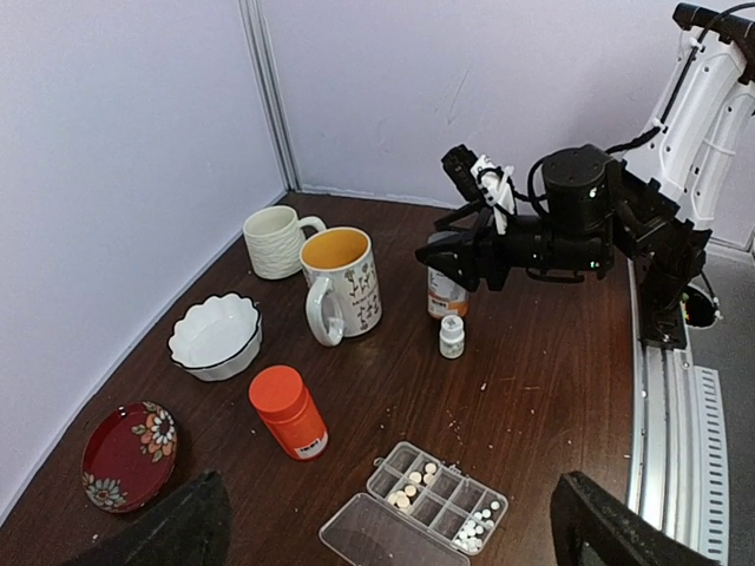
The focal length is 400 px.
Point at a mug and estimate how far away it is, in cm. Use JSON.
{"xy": [345, 309], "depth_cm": 47.8}
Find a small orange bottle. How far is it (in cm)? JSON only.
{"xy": [278, 394], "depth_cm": 33.6}
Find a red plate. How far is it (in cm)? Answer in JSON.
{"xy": [130, 454], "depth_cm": 39.9}
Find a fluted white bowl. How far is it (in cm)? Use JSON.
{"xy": [216, 341], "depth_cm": 52.7}
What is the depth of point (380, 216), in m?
0.736
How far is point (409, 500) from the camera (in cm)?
34.6
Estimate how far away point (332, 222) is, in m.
0.737
